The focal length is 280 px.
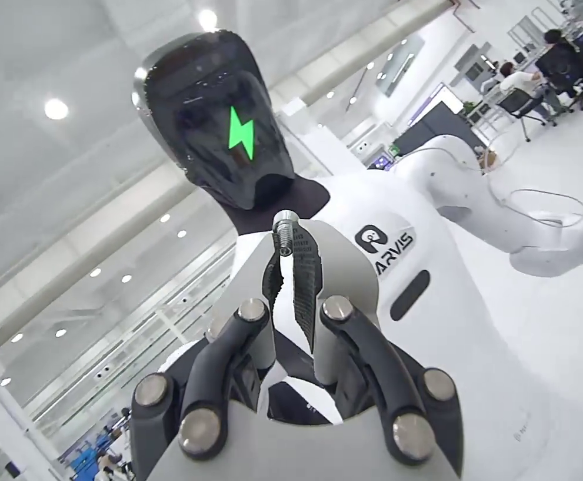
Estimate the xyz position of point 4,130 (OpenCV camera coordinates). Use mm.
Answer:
(-3013, -1142, 2937)

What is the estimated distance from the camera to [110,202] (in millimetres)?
4361

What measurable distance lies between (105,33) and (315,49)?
3.545 meters

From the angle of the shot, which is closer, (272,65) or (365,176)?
(365,176)

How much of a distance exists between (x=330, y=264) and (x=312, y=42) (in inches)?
236.30

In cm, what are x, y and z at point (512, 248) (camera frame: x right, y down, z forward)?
(41.8, 1.7, 49.9)

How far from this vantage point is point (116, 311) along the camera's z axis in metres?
6.078

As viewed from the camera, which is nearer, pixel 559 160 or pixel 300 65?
pixel 559 160

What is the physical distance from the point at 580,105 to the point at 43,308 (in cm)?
823.0

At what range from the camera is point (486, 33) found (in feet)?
18.436

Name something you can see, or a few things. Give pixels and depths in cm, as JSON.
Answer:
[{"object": "small threaded bolt", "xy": [282, 231], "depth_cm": 12.9}]

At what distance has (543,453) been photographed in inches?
11.49

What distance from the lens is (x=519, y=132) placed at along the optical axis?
13.739 ft

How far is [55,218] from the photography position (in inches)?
166.53

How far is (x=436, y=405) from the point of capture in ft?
0.210

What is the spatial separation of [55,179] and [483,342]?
4.894 metres

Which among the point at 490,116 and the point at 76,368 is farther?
the point at 76,368

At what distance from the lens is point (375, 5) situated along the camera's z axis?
530.0 centimetres
